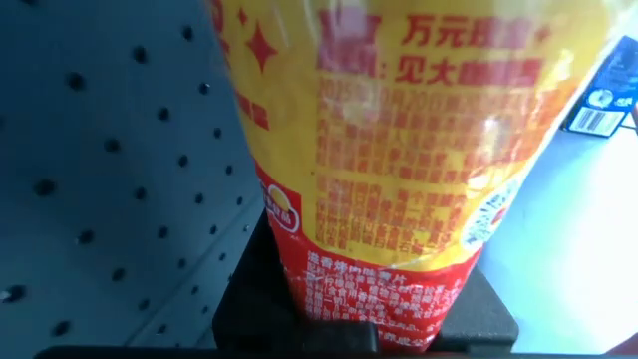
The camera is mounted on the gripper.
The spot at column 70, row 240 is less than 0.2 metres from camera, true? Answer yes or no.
Yes
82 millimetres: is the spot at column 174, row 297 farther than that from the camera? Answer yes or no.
Yes
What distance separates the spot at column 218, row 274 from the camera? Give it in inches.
Somewhere near 8.1 inches.
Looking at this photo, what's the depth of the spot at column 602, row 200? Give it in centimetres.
28.8 centimetres or so.
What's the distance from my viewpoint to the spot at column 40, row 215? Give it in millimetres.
Close to 100 millimetres.
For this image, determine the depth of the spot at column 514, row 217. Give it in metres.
The spot at column 514, row 217 sits about 0.275 metres away.
